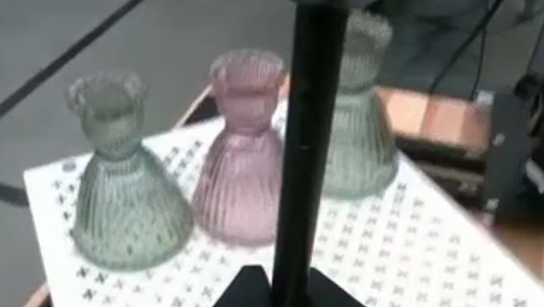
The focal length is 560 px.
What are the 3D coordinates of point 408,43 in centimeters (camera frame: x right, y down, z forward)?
(52.4, -41.8, 224.9)

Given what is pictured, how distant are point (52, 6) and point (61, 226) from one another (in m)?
2.988

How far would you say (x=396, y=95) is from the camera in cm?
74.0

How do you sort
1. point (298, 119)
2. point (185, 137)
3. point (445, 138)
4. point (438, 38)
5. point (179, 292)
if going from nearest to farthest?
point (298, 119), point (179, 292), point (185, 137), point (445, 138), point (438, 38)

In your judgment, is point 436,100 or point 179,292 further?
point 436,100

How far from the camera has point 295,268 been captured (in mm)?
91

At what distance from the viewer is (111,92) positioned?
276 mm

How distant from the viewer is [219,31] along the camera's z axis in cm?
271.3

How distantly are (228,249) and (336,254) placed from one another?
0.061m

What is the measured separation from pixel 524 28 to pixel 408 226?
2.415m

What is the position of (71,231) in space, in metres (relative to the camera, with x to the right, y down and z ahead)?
(-0.120, 0.047, 0.323)

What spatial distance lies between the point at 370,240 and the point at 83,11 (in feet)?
9.591

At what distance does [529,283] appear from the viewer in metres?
0.296

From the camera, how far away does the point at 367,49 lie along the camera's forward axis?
314 mm

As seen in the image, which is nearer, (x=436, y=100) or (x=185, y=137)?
(x=185, y=137)

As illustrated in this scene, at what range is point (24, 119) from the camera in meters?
2.183

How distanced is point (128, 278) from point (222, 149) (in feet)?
0.288

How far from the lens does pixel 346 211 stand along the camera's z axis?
34.0 centimetres

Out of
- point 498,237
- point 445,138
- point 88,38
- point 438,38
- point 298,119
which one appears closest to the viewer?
point 298,119

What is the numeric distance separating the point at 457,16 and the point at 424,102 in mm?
1873

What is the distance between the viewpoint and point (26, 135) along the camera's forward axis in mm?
2100

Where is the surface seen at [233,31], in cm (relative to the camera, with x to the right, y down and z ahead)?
(-19.0, -57.2, 271.2)
